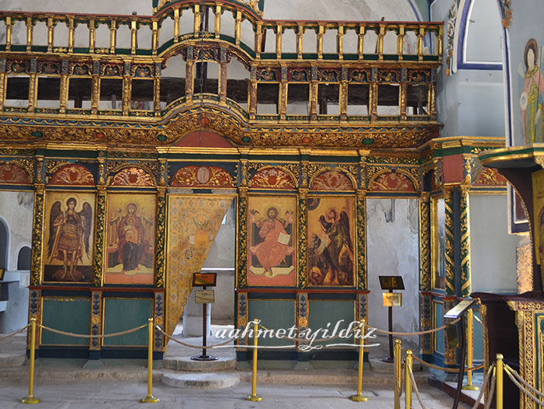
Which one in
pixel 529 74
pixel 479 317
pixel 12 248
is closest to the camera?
pixel 529 74

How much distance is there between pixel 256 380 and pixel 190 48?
5.09 metres

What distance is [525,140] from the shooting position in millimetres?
7672

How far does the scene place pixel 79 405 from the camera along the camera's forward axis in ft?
27.6

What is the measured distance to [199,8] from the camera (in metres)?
10.4

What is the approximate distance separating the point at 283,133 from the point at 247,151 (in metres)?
0.70

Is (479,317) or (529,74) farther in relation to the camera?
(479,317)

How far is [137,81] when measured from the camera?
1144 cm

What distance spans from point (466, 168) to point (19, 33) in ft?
29.8

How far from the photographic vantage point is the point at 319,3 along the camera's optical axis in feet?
47.3

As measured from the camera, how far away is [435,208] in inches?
428

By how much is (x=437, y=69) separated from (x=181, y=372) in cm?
627

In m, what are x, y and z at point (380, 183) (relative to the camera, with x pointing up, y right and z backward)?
(0.35, 1.82, -11.36)

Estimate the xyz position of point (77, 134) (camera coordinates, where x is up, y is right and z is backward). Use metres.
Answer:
(1.12, -3.13, -10.55)

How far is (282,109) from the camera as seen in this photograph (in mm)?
10747

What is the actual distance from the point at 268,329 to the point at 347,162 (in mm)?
3058

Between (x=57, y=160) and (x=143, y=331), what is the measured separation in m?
3.15

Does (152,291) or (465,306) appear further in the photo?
(152,291)

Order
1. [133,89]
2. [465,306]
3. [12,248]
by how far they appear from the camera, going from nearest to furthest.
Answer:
[465,306] → [133,89] → [12,248]

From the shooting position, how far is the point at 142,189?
11.0 meters

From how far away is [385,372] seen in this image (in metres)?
10.7

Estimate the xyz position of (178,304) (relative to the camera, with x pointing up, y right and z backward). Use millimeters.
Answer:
(-1626, -1533, -10854)

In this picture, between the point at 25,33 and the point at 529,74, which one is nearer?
the point at 529,74
